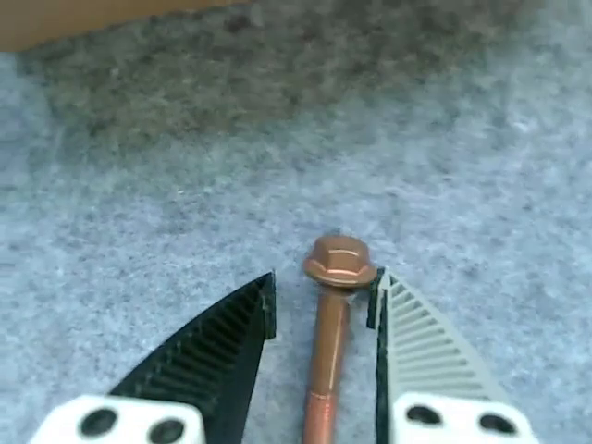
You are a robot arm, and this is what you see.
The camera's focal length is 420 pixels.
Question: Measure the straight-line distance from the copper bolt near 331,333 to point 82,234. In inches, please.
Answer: The distance is about 3.0 in.

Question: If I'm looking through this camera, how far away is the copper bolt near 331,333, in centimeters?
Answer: It's about 11.8 cm away.

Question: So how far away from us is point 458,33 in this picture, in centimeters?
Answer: About 11.2 cm.

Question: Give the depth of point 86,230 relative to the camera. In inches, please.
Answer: Close to 4.7 in.

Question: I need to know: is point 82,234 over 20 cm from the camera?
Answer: No

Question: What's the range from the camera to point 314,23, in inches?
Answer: The camera is 4.4 in from point 314,23.

